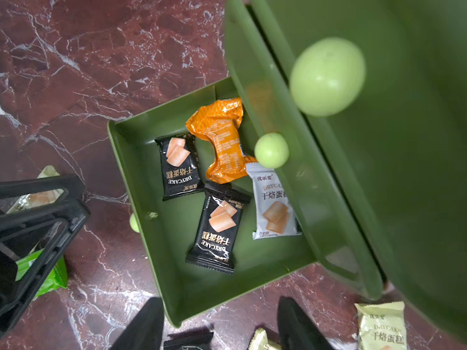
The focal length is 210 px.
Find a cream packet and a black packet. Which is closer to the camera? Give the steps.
Cream packet: at (382, 334), depth ≈ 22.5 cm
Black packet: at (183, 183), depth ≈ 24.8 cm
Depths: 22.5 < 24.8
Answer: cream packet
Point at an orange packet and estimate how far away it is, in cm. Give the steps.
Location: (215, 122)
Endpoints: (210, 104), (239, 177)
Size in pixels = √((239 − 210)² + (177 − 104)²) = 79 px
True size ≈ 8.5 cm
Distance = focal length × true size / size in pixels = 210 × 8.5 / 79 = 22.6 cm
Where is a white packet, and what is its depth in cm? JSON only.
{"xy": [276, 218], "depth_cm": 23.5}
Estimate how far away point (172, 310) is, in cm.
19.7
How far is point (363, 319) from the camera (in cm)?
22.8
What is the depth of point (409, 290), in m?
0.09
